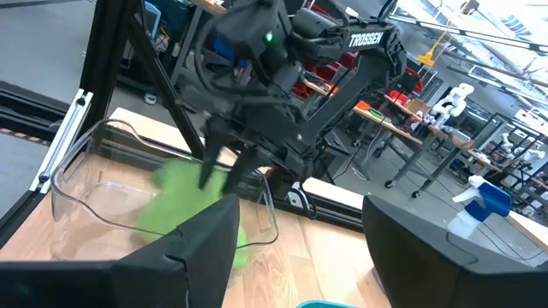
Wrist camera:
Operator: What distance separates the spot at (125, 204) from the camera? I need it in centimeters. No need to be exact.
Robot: 41 cm or so.
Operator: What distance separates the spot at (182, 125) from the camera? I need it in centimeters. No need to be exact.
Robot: 45 cm or so.
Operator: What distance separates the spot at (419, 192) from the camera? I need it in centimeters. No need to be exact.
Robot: 369 cm or so.
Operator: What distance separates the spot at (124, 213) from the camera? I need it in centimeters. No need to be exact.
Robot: 39 cm or so.
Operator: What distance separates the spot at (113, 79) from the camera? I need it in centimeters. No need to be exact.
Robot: 40 cm or so.
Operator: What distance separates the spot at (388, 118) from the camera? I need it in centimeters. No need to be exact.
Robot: 344 cm or so.
